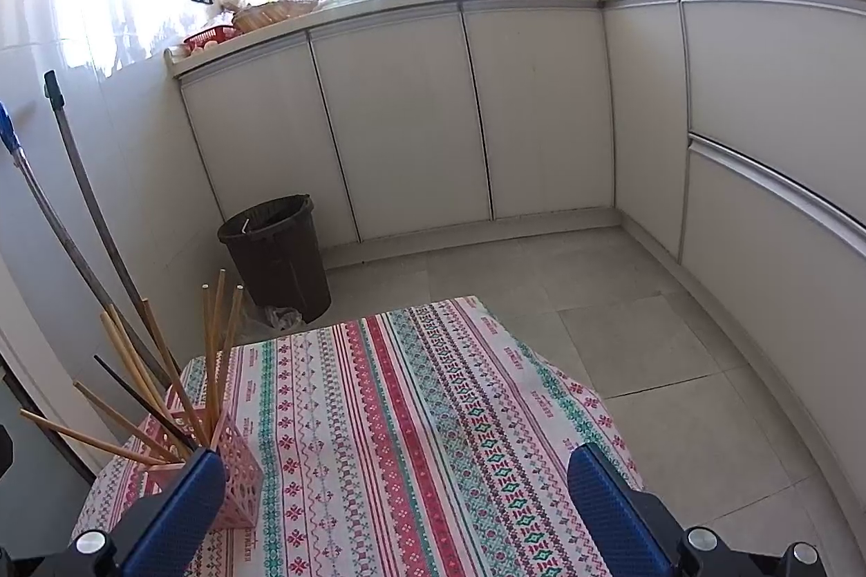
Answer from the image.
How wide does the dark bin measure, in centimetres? 21.7 centimetres
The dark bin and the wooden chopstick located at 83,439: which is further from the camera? The dark bin
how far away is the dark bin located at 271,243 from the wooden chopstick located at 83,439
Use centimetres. 77.3 centimetres
